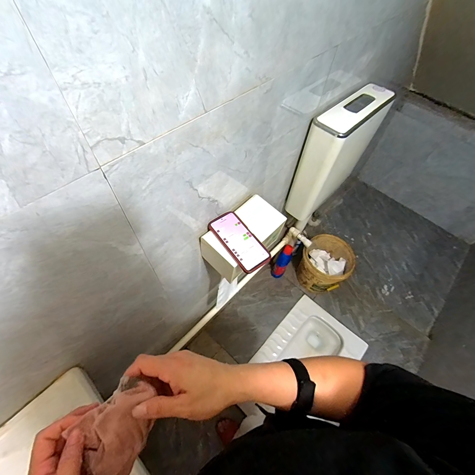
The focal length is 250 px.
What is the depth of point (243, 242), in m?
0.61
